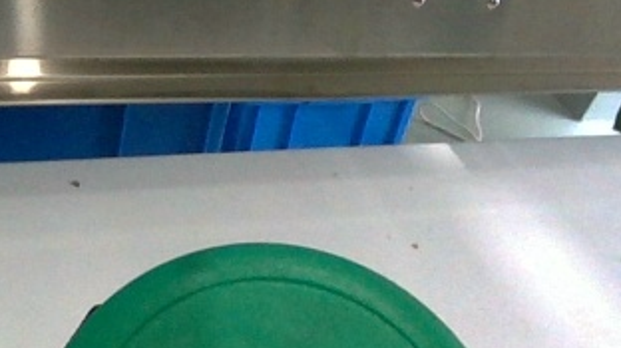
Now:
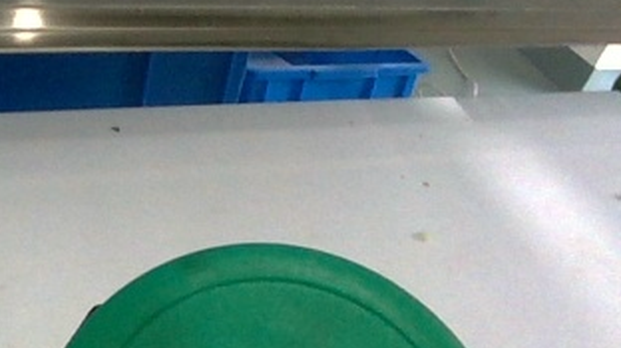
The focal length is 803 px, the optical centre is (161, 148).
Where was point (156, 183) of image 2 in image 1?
[116, 248]
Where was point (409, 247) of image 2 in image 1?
hidden
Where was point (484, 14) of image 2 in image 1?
[481, 60]
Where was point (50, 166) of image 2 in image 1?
[0, 227]
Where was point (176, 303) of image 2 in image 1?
on the gripper
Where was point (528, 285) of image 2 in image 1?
out of view
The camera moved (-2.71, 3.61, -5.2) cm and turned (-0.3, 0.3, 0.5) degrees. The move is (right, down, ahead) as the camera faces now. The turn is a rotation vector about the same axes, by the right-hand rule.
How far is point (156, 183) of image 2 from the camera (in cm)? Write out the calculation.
Same point in image 1: (116, 248)
Lens distortion: small
Corrected for the turn = (116, 248) rotated by (0.3, -0.3, -0.5) degrees = (113, 244)
Shift in y = 244 - 183 = 61 px
Pixels from centre = 244 - 148 = 96 px
Depth = (focal length × move down - pixels from centre × move ahead) / shift = (803 × 3.61 - 96 × (-5.2)) / 61 = (2898.83 - (-499.2)) / 61 = 3398.03 / 61 = 55.7 cm
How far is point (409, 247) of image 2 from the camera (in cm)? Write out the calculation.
Same point in image 1: hidden, so can't triangulate
Estimated depth ≈ 55.3 cm
